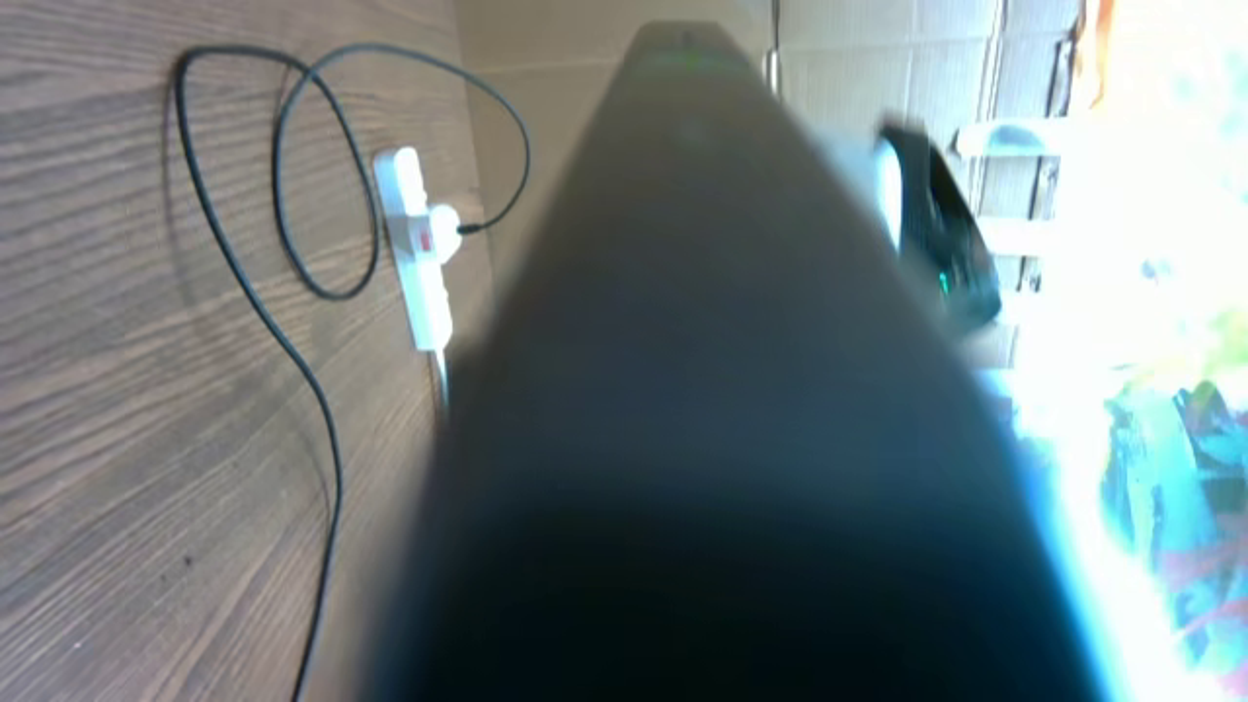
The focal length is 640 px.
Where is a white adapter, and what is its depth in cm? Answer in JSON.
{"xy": [422, 227], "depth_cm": 61.1}
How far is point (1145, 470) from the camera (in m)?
1.13
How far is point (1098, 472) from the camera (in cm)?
113.1
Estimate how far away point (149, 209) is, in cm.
32.6
